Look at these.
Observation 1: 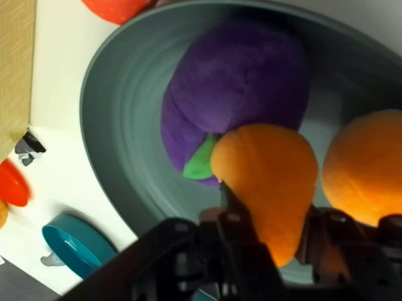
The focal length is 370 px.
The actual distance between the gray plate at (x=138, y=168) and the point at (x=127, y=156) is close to 14 millimetres.
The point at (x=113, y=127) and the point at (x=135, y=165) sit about 39 millimetres from each other.
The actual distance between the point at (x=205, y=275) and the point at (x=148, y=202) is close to 186 millimetres.
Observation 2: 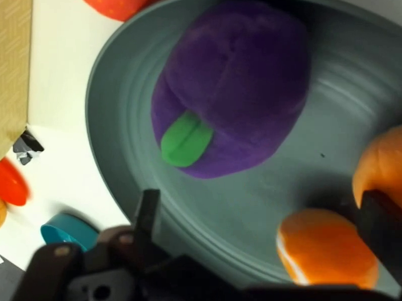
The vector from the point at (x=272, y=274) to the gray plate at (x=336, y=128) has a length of 143 millimetres.
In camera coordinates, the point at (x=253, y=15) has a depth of 143 millimetres.
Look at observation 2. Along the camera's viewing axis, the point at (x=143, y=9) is 167 millimetres out.
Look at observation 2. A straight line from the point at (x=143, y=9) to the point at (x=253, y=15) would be 53 millimetres long.
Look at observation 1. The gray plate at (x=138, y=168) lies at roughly 291 millimetres from the camera.
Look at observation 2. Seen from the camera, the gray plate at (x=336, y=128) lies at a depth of 197 millimetres.
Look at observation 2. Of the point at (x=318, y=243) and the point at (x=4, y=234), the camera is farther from the point at (x=4, y=234).
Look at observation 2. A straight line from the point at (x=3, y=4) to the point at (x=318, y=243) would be 232 millimetres long.
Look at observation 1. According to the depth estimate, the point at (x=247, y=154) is 141 millimetres from the camera.
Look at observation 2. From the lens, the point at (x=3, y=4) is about 223 millimetres away.
